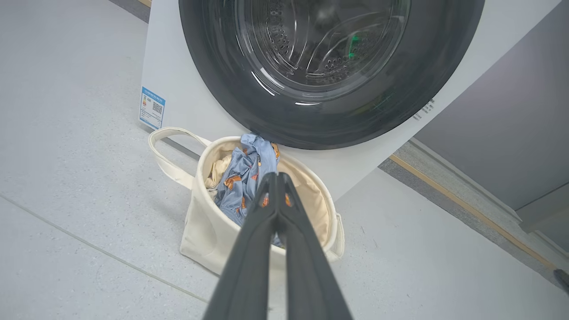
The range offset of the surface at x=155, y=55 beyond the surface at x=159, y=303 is 9 cm.
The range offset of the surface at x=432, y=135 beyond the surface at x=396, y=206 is 34 cm.
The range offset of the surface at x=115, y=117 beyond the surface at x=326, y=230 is 20 cm.
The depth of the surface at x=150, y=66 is 52 cm.
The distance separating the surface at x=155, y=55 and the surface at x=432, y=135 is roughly 157 cm.
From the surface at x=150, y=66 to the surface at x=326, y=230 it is 56 cm.
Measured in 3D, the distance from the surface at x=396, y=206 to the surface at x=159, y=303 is 103 cm.
